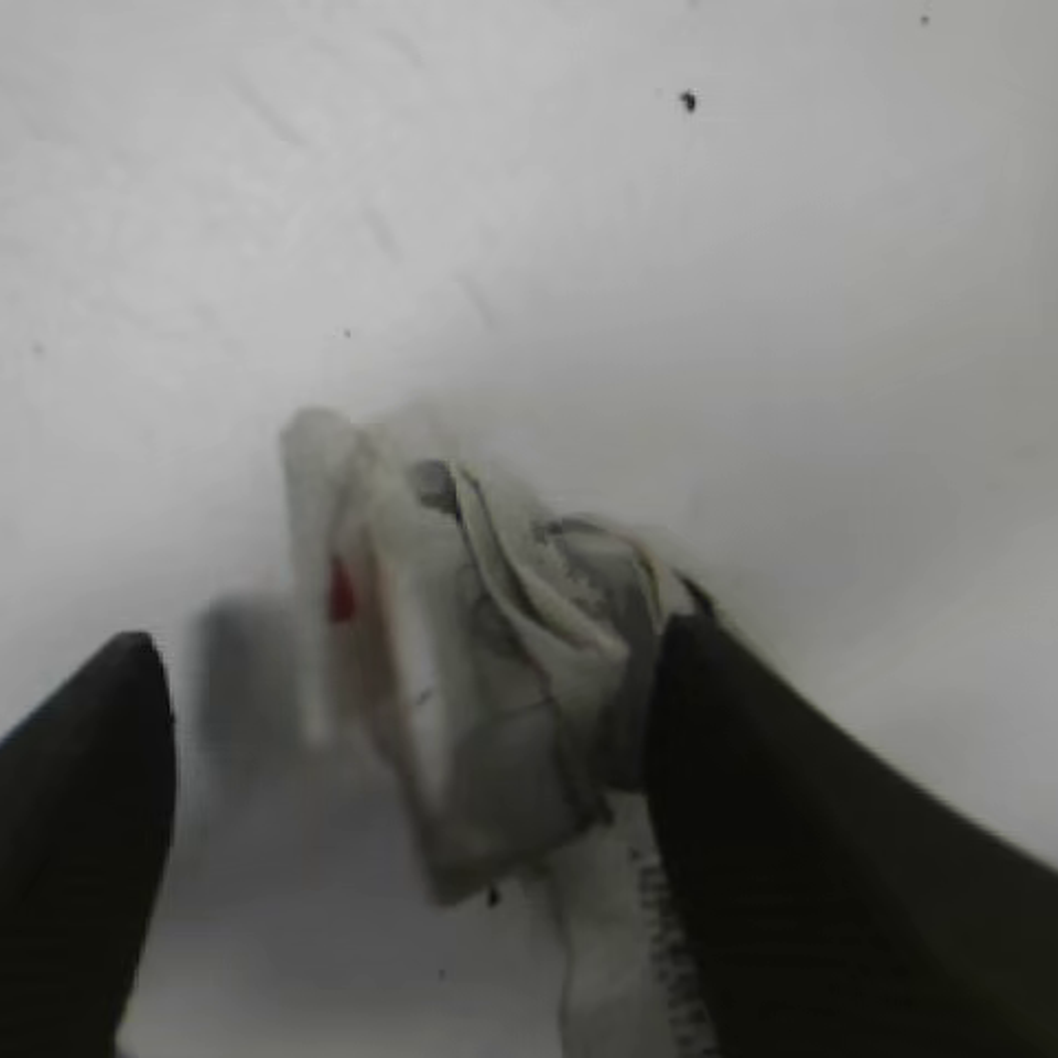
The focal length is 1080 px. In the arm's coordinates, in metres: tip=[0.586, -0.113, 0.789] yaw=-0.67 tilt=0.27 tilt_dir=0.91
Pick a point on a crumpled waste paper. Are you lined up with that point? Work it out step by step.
Crumpled waste paper: pixel (488, 662)
Going straight down, the gripper lands at: (417, 715)
Offset right in the image ≈ 0.007 m
Offset up in the image ≈ 0.007 m
Image right, in the arm's axes = (cos(yaw), sin(yaw)) = (cos(-0.67), sin(-0.67)) = (0.784, -0.621)
Image up, in the arm's axes = (-sin(yaw), cos(yaw)) = (0.621, 0.784)
Move = offset right × image right + offset up × image up = 0.007 × (0.784, -0.621) + 0.007 × (0.621, 0.784) = (0.010, 0.001) m
New position = tip + move = (0.586, -0.113) + (0.010, 0.001) = (0.596, -0.112) m
Distance to move = √(0.010² + 0.001²) = 0.010 m
Lined up (within 0.02 m)? 0.010 < 0.02, so yes
